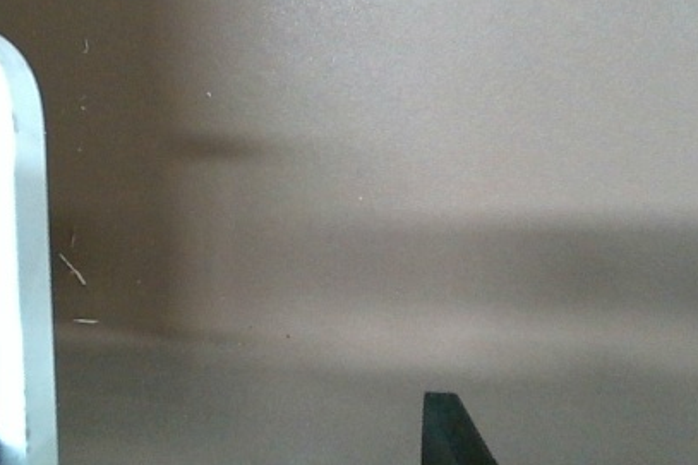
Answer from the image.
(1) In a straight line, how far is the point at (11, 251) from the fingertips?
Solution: That's about 75 mm.
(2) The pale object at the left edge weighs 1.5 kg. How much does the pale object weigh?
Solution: 1.5 kg
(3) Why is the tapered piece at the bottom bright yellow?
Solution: It isn't yellow; the tapered piece is dark, nearly black.
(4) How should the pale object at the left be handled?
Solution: Gently, gripping it by its edge.
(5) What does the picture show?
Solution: A mostly bare, brownish-grey surface with soft shadows and a few specks, a pale rounded-cornered object at the left edge, and a dark tapered piece at the bottom.
